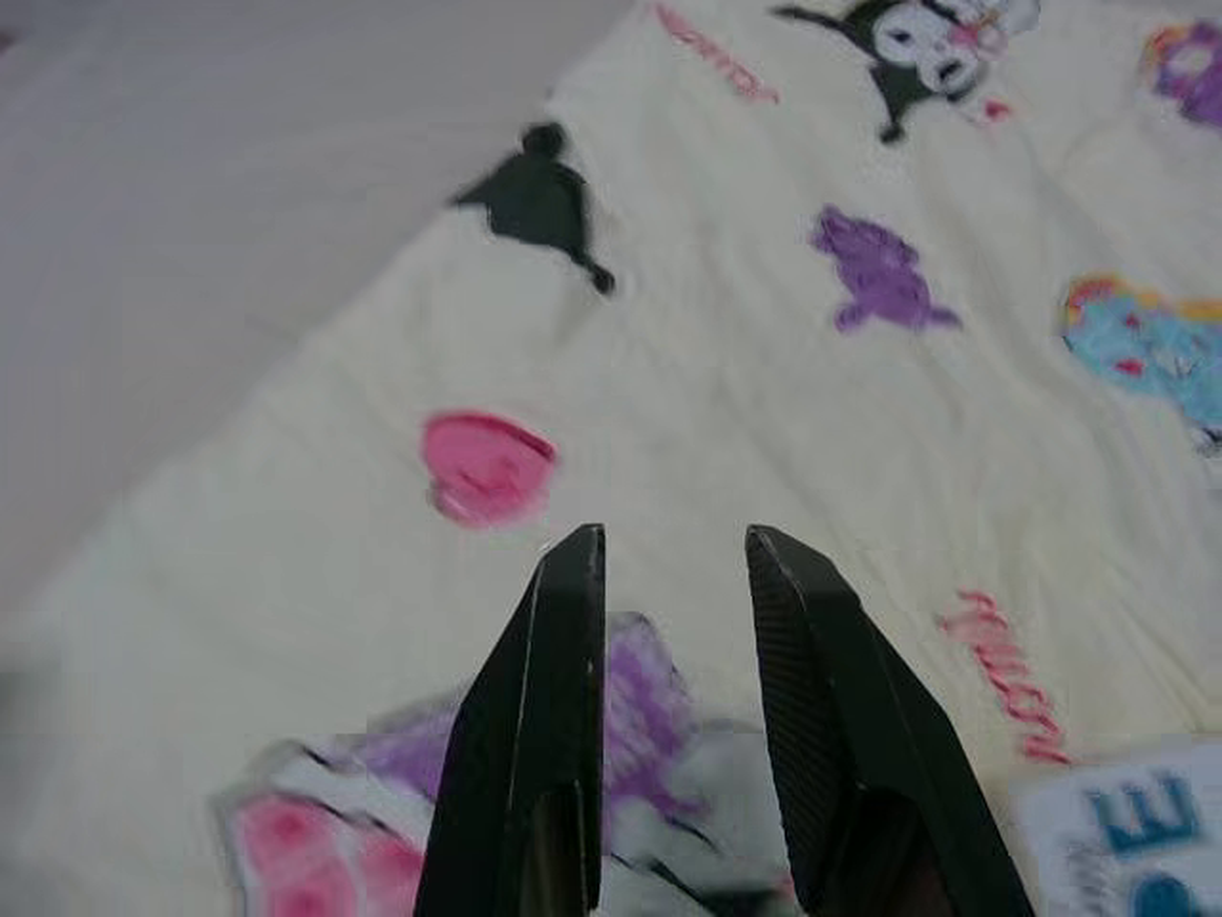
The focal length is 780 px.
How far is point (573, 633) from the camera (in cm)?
8.3
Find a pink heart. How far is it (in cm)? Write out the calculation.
Location: (487, 465)
Edge pixels: (428, 469), (552, 469)
Apparent span = 552 - 428 = 124 px
Physical span: about 5.8 cm
Depth = focal length * physical span / apparent span = 780 * 5.8 / 124 = 36.5 cm
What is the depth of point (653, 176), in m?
0.49
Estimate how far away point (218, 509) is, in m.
0.34
